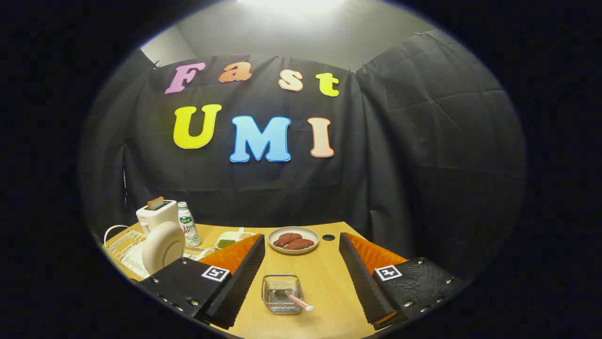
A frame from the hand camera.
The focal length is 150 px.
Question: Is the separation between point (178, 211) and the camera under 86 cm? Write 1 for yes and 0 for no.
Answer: 1

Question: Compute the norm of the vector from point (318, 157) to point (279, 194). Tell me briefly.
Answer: Close to 34.5 cm.

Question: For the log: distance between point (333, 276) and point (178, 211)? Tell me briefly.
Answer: Straight line: 51.9 cm.

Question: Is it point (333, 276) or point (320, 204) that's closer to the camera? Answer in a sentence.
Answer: Point (333, 276) is closest.

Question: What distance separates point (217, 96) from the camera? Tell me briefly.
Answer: 73.6 cm from the camera.

